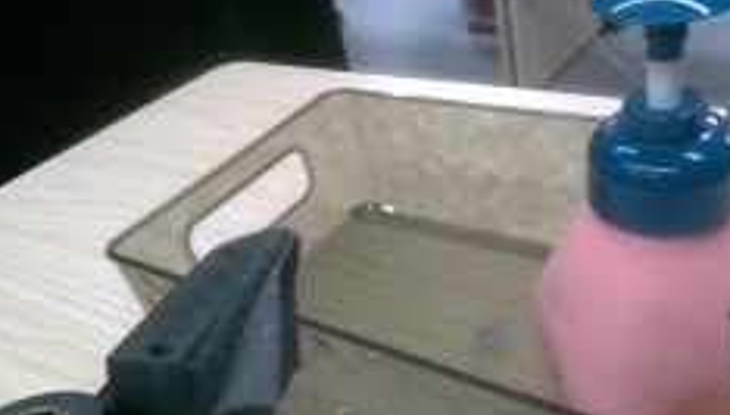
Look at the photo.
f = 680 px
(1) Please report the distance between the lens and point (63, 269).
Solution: 43.0 cm
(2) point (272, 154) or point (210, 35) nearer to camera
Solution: point (272, 154)
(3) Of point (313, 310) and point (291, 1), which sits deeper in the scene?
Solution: point (291, 1)
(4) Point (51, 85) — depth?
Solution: 114.6 cm
